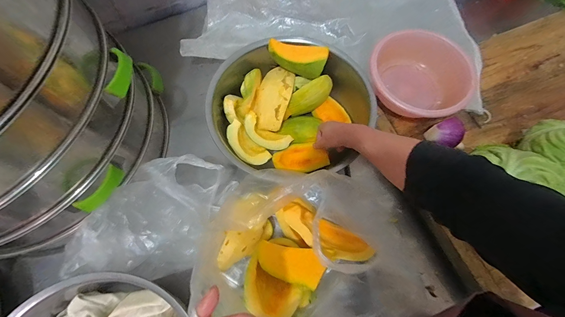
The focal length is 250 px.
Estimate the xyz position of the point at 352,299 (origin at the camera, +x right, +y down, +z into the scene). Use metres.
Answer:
(0.139, 0.278, 0.499)

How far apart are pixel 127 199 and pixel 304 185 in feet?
1.134

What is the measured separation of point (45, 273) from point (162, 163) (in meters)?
0.364

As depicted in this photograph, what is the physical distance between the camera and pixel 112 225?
1.472ft

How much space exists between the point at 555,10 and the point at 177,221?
1272 millimetres

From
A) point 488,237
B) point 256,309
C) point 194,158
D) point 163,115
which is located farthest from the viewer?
point 163,115

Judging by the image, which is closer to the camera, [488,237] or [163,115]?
[488,237]

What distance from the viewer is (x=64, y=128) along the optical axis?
0.459 m

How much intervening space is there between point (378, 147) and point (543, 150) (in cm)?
35.9

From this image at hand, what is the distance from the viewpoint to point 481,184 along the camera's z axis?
1.089 feet

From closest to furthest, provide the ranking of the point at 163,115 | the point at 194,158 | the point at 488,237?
1. the point at 488,237
2. the point at 194,158
3. the point at 163,115

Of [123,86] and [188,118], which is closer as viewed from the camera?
[123,86]

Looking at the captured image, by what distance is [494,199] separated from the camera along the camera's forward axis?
0.323m

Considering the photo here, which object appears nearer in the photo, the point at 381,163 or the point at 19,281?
the point at 381,163

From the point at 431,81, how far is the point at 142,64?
0.765m

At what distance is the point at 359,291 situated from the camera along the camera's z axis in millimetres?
507

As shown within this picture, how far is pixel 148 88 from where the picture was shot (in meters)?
0.638

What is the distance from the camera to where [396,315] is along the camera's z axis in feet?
1.134

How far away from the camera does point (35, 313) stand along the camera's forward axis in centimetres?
46.1

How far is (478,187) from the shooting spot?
0.336m

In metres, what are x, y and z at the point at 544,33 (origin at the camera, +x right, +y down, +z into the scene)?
(0.770, -0.368, 0.742)

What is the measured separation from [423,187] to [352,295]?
0.267m

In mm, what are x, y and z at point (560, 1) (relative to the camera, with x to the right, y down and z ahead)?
(867, -490, 788)
